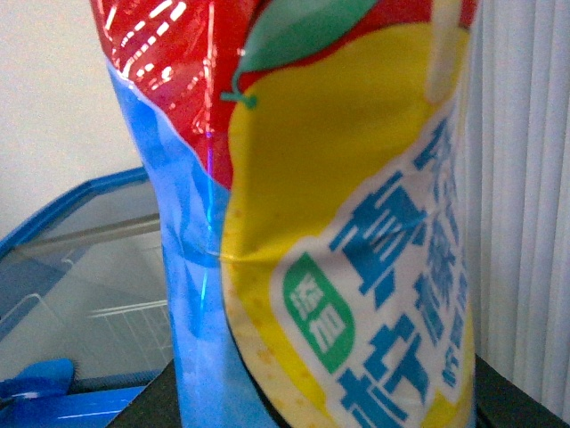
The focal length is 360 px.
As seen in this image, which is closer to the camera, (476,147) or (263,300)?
(263,300)

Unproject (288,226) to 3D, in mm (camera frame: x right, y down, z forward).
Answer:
(0, 1, 61)

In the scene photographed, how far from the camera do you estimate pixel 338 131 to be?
61 mm

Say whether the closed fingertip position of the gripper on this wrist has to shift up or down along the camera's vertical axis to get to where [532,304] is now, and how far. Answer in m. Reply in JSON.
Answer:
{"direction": "down", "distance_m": 0.102}

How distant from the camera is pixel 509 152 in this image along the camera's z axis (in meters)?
0.467

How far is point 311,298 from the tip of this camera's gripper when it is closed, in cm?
4.0

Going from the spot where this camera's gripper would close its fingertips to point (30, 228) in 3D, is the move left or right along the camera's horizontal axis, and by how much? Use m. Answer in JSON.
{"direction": "left", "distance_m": 0.535}

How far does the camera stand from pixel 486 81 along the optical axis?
46.7cm

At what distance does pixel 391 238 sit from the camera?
64 millimetres

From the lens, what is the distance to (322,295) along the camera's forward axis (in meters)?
0.061

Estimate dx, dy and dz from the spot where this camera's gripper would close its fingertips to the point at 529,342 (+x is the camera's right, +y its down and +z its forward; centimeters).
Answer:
(36.3, 16.7, 43.4)

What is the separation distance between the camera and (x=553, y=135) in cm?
40.7

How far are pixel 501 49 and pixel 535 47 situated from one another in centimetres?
4.1

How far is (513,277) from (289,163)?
588mm

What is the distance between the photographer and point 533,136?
0.429 m

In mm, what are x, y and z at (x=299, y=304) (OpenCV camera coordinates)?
(2, 15, 61)

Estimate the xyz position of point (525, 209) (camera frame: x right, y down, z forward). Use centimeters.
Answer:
(32.1, -1.1, 46.9)

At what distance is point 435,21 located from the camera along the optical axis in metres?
0.061

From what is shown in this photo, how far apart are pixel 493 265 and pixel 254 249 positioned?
2.004 feet

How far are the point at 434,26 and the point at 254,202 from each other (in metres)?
0.044

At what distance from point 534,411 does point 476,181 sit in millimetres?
558

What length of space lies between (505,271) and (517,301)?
4.8cm

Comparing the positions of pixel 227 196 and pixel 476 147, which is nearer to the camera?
pixel 227 196

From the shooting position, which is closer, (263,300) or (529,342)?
(263,300)

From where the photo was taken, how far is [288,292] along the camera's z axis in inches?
2.39
